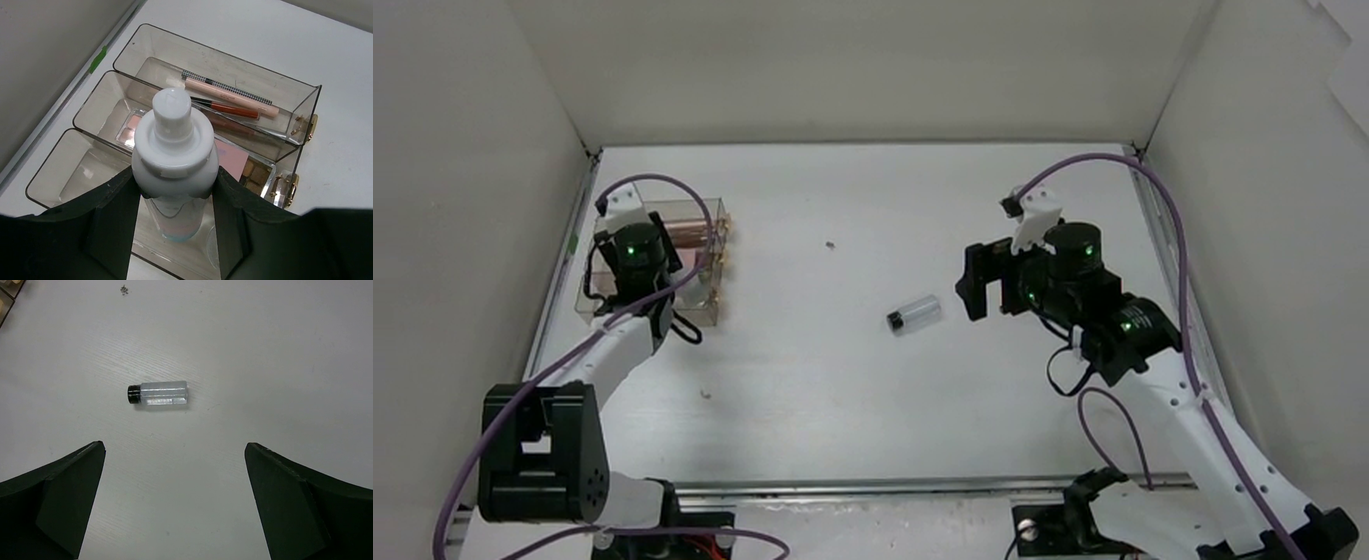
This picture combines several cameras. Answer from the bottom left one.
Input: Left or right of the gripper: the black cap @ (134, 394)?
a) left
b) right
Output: a)
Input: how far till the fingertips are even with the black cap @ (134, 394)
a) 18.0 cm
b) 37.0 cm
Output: a)
